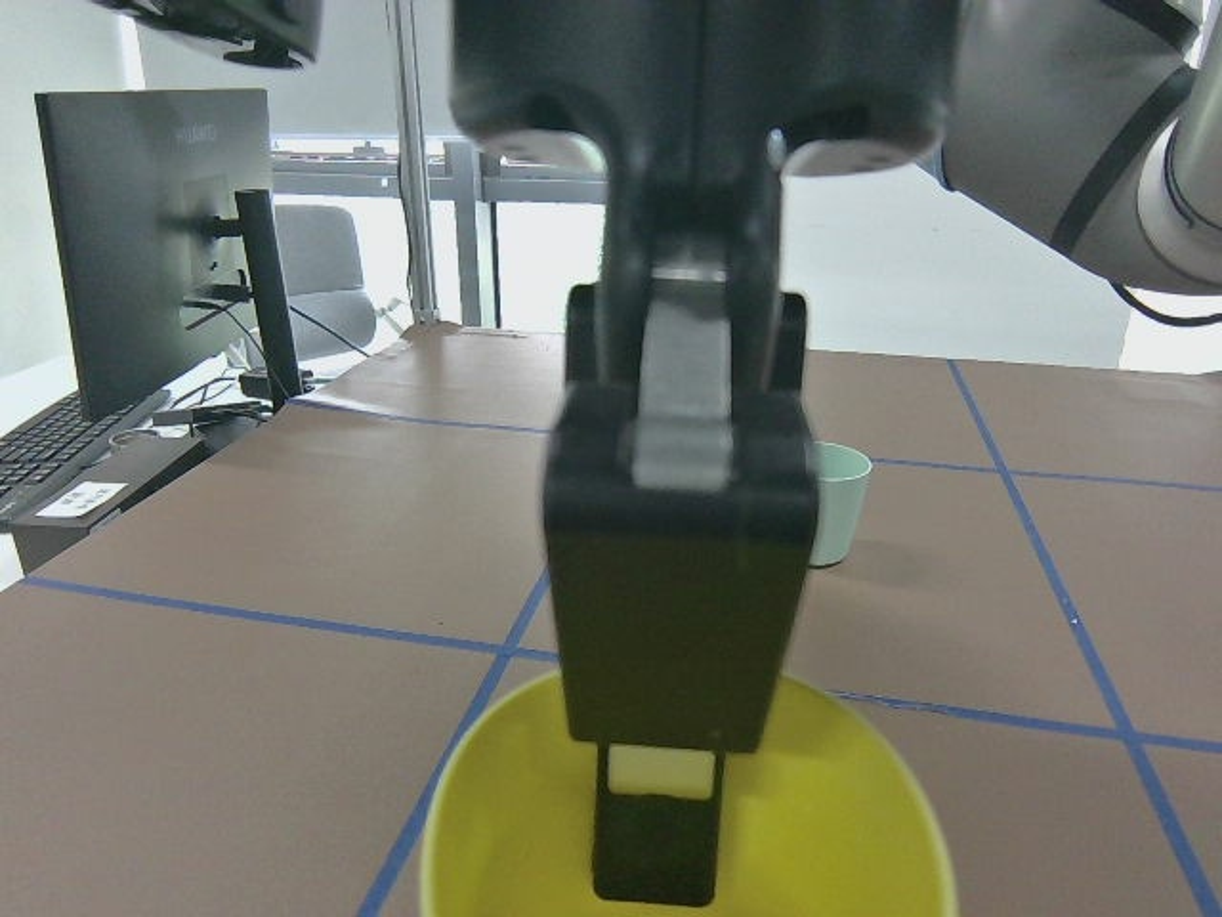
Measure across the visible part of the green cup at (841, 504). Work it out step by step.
Physical span ≈ 9.8 cm
Edge pixels: (839, 563), (843, 447)
Apparent span = √((843 − 839)² + (563 − 447)²) = 116 px
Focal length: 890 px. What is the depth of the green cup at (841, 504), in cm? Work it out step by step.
Depth = focal length × physical span / apparent span = 890 × 9.8 / 116 = 75.2 cm
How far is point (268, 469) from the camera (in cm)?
88.8
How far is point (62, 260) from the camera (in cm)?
82.5
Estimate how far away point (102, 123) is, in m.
0.849
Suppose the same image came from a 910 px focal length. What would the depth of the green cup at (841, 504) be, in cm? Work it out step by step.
Depth = focal length × physical span / apparent span = 910 × 9.8 / 116 = 76.9 cm
